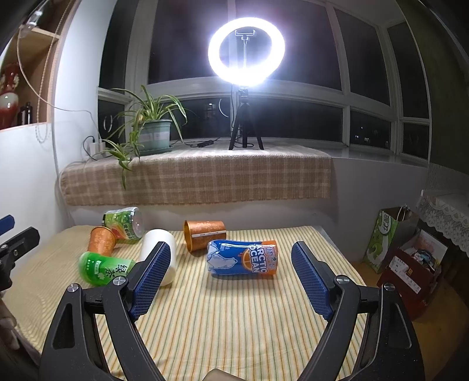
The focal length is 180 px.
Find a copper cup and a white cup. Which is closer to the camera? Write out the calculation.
Copper cup: pixel (199, 233), depth ≈ 36.5 cm
White cup: pixel (155, 236), depth ≈ 31.7 cm
Depths: 31.7 < 36.5
Answer: white cup
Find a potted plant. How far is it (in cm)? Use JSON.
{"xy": [150, 122], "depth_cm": 51.6}
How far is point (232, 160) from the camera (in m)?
0.457
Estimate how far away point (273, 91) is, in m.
1.073
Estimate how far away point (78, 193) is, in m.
0.466
